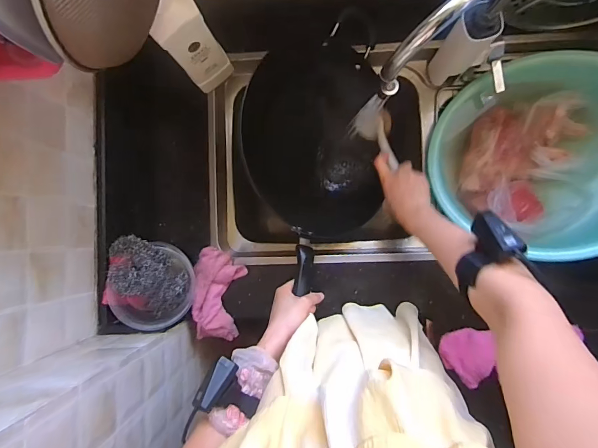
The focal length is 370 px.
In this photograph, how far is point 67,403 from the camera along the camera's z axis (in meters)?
0.389

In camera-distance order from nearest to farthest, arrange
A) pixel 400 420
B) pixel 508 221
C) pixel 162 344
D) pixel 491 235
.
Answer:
pixel 400 420 < pixel 491 235 < pixel 162 344 < pixel 508 221

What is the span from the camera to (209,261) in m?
0.692

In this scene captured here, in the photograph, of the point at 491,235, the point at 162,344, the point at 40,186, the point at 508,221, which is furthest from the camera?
the point at 508,221

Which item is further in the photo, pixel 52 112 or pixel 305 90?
pixel 305 90

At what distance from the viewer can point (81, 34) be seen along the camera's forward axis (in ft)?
0.991

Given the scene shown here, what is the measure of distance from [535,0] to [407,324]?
0.591 metres

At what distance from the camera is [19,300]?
1.568 ft

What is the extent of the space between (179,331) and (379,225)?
19.15 inches

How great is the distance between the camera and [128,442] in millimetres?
504

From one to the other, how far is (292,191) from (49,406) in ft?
1.843

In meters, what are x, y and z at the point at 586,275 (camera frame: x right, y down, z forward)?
(0.601, 0.108, 0.771)

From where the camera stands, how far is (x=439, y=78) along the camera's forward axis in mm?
692

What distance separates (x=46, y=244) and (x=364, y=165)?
23.14 inches

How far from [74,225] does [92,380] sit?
26.5 centimetres

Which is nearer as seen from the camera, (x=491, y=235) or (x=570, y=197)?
(x=491, y=235)

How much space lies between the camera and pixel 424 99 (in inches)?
29.62

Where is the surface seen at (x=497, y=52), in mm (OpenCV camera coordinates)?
(350, -304, 650)

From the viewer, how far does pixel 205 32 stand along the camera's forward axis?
58.9 cm

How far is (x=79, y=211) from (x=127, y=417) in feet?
1.065

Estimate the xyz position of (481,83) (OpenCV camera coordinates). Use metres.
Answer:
(0.349, -0.269, 0.705)

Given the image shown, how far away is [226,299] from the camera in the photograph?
724 millimetres

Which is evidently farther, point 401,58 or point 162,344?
point 162,344
